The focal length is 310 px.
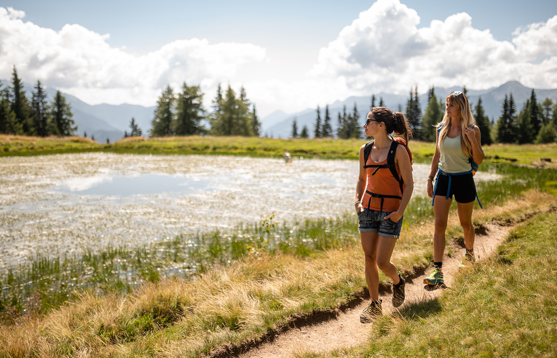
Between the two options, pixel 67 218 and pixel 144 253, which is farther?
pixel 67 218

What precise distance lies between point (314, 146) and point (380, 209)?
4699 centimetres

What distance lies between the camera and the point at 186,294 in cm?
550

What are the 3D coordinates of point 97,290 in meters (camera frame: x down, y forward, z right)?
(2.20, 6.21, -3.56)

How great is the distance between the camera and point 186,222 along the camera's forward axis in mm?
11119

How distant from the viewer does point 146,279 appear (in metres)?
6.78

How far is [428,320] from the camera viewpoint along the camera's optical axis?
3.48 metres

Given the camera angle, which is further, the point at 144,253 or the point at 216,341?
the point at 144,253

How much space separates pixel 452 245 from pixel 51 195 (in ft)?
55.4

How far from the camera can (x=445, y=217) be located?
4.69m

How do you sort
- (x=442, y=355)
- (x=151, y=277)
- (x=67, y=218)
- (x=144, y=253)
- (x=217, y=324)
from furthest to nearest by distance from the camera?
(x=67, y=218) > (x=144, y=253) > (x=151, y=277) > (x=217, y=324) > (x=442, y=355)

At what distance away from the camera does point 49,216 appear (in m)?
11.7

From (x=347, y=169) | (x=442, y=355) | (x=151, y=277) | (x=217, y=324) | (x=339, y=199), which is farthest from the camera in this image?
(x=347, y=169)

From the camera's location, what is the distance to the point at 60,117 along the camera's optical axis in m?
79.2

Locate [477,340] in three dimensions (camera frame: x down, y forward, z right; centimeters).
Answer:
(145, 276, 179)

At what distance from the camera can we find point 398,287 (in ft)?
14.0

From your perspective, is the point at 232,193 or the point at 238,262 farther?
the point at 232,193

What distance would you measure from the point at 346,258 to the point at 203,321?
3.05 m

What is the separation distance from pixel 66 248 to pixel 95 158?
26910mm

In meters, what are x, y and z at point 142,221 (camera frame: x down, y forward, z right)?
(1.53, 11.15, -4.85)

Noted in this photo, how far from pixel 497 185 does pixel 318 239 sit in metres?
11.8

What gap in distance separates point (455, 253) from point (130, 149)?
151 feet

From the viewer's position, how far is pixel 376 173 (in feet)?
12.5
